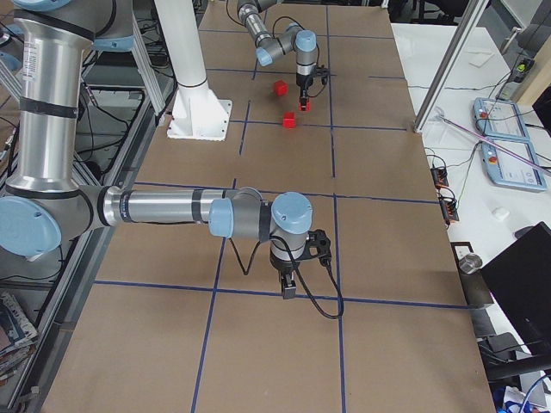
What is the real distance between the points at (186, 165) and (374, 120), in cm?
88.6
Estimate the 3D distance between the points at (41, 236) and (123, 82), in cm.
295.9
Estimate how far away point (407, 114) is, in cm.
151.7
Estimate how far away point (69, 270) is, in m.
1.829
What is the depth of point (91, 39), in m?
0.569
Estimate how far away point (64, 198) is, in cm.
59.4
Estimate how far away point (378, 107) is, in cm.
154.7
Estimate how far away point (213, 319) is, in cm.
97.2
